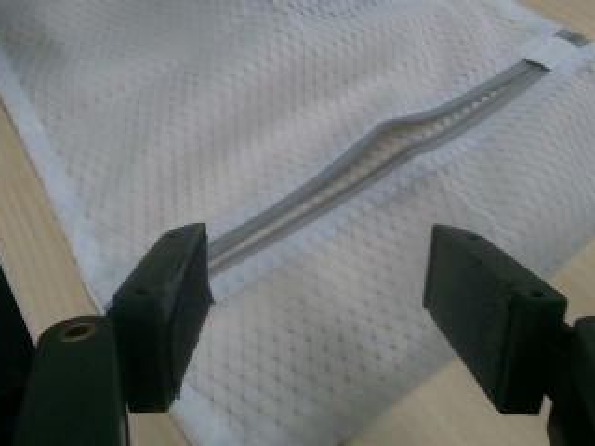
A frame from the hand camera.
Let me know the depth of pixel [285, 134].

19.9 centimetres

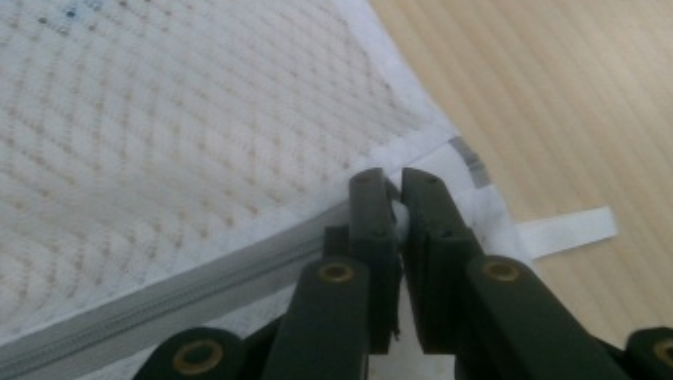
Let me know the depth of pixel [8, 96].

12.4 centimetres

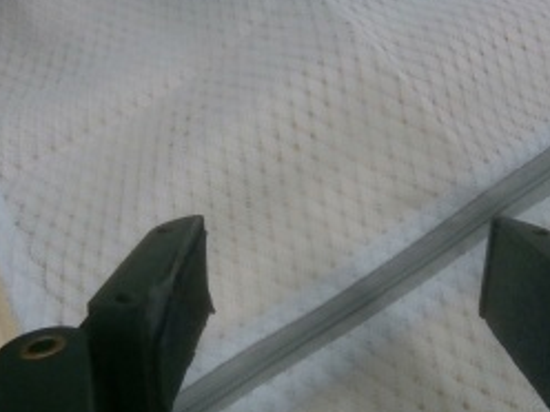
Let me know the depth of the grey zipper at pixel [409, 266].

15.3 centimetres

